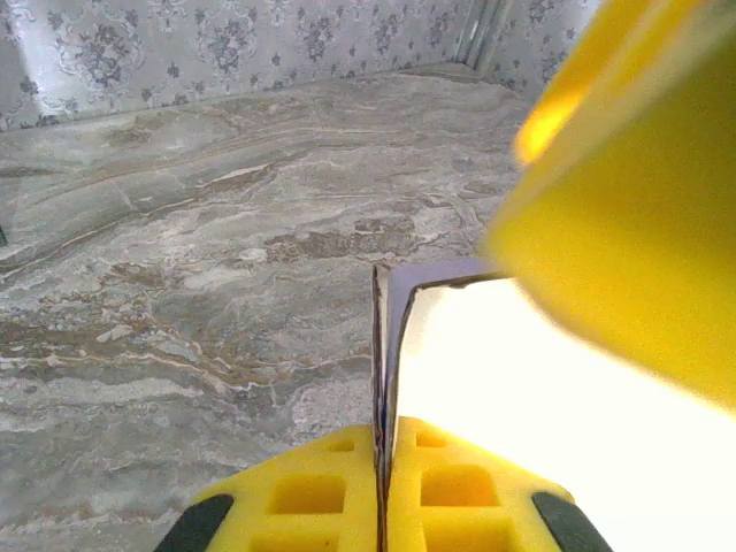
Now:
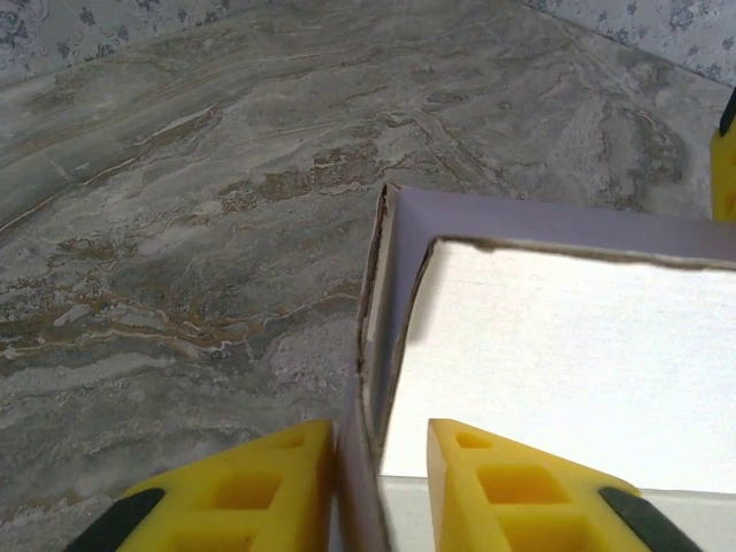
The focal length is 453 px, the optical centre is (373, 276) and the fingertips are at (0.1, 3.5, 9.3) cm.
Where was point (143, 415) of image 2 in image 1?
[165, 441]
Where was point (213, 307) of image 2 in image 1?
[245, 348]
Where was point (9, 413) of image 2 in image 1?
[42, 418]
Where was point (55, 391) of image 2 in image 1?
[87, 404]
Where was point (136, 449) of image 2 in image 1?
[153, 473]
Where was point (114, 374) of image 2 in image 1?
[144, 396]
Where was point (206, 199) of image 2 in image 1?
[252, 246]
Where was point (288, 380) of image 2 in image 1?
[306, 430]
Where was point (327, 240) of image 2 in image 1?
[358, 302]
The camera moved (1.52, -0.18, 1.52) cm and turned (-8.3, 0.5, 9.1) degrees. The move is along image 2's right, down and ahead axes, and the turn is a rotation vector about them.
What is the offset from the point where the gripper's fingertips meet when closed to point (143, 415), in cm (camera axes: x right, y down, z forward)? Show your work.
In image 1: (165, 441)
Lens distortion: small
Corrected for the turn = (165, 441) rotated by (8.3, -0.5, -9.1) degrees = (192, 400)
Disparity in x = 192 - 143 = 49 px
Pixels from centre = 192 - 373 = -181 px
Depth = (focal length * move right - pixels from centre * move ahead) / disparity = (453 * 1.52 - (-181) * 1.52) / 49 = (688.56 - (-275.12)) / 49 = 963.68 / 49 = 19.7 cm
Right of the camera = (x - centre x) * depth / focal length = (143 - 373) * 19.7 / 453 = -10.0 cm
Down from the camera = (y - centre y) * depth / focal length = (415 - 276) * 19.7 / 453 = 6.0 cm
Offset = (right, down, depth) - fingertips = (-10.0, 6.0, 19.7) - (0.1, 3.5, 9.3) = (-10.1, 2.5, 10.4) cm
Is that point where the fingertips would close? no
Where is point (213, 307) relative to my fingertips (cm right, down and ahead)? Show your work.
In image 1: (245, 348)
Lens distortion: small
Corrected for the turn = (245, 348) rotated by (8.3, -0.5, -9.1) degrees = (250, 301)
Disparity in x = 250 - 213 = 37 px
Pixels from centre = 250 - 373 = -123 px
Depth = (focal length * move right - pixels from centre * move ahead) / disparity = (453 * 1.52 - (-123) * 1.52) / 37 = (688.56 - (-186.96)) / 37 = 875.52 / 37 = 23.7 cm
Right of the camera = (x - centre x) * depth / focal length = (213 - 373) * 23.7 / 453 = -8.4 cm
Down from the camera = (y - centre y) * depth / focal length = (307 - 276) * 23.7 / 453 = 1.6 cm
Offset = (right, down, depth) - fingertips = (-8.4, 1.6, 23.7) - (0.1, 3.5, 9.3) = (-8.5, -1.9, 14.4) cm
Is that point where the fingertips would close? no
